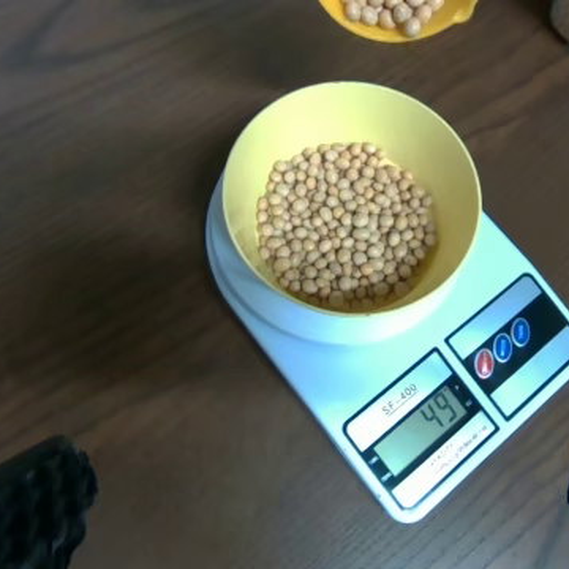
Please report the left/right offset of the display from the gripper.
0.058 metres right, more or less.
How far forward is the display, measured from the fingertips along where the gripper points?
0.143 metres more.
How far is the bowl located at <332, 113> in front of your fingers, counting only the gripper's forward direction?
Around 0.208 metres forward.
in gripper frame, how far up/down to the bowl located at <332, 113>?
Move 0.035 metres up.
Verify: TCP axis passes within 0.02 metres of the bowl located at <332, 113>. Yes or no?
no
